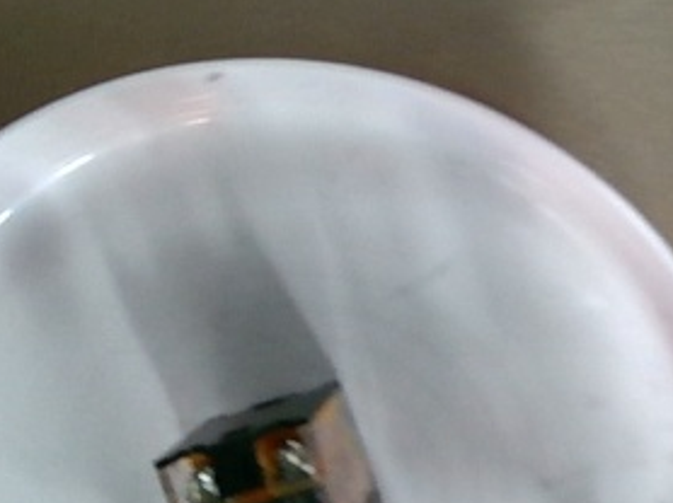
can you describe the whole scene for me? a big round white dish with a shiny rim fills most of the view, sitting against a plain brownish background. near the bottom edge there's a small dark boxy thing with orange and shiny silvery bits, partly cut off, with a grey shadow or reflection above it. the picture is pretty blurry.
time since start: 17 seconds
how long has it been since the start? 17 seconds
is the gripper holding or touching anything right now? no gripper fingers can be clearly made out in view, so i can't see it holding or touching anything.
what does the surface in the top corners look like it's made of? it's a plain brownish surface, but it's too blurry to tell what it's made of.
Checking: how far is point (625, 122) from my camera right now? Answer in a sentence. From the viewpoint of this photo, point (625, 122) is 18.2 centimeters away.
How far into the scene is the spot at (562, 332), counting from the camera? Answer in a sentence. In this image, the depth of the spot at (562, 332) is roughly 18.9 centimeters.
